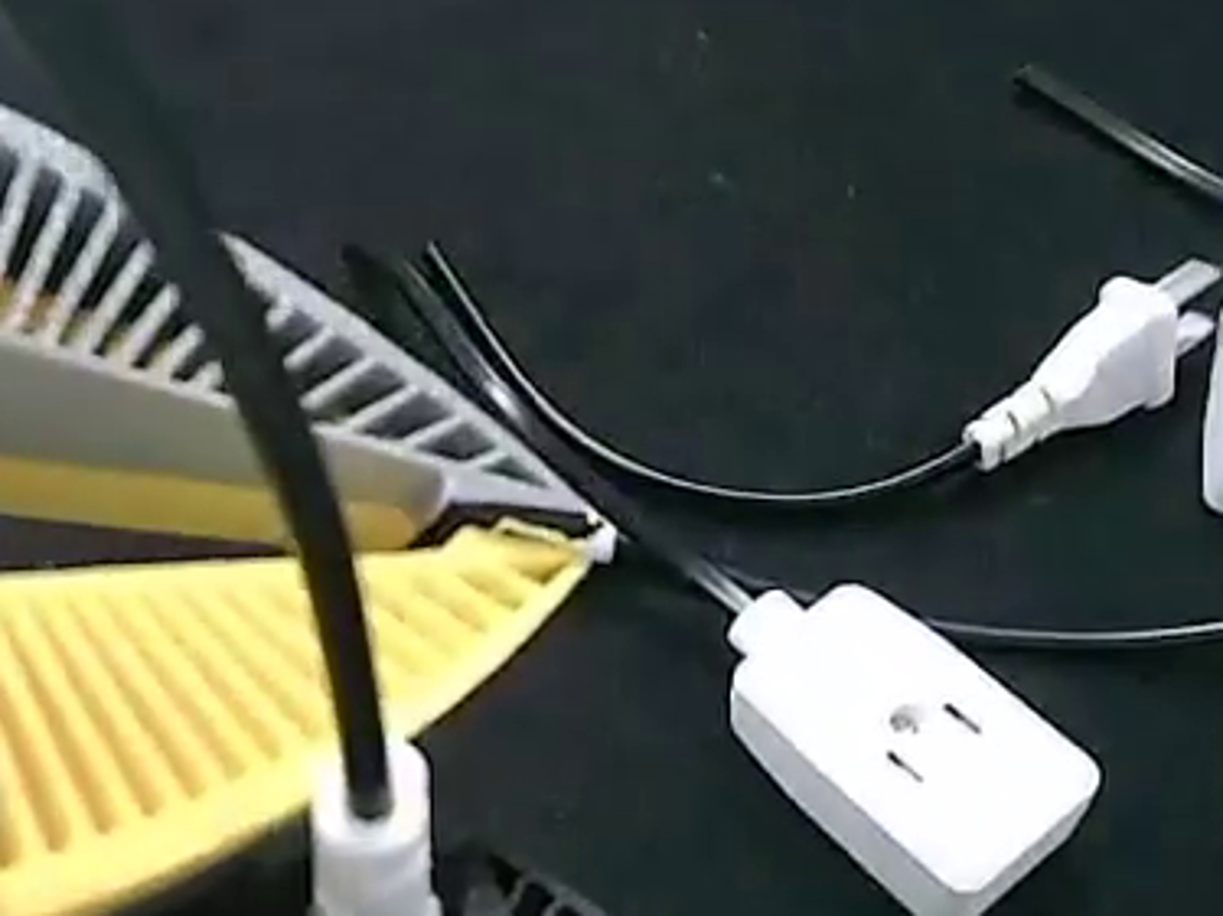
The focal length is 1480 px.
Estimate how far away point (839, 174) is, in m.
0.30
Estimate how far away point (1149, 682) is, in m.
0.24
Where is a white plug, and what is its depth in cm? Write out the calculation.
Pixel: (1110, 366)
Endpoints: (1041, 442), (1210, 265)
Size in pixels = sqrt((1210 - 1041)^2 + (442 - 265)^2) = 245 px
Actual size: about 4.3 cm
Depth = focal length * actual size / size in pixels = 1480 * 4.3 / 245 = 26.0 cm
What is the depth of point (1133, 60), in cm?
31.2
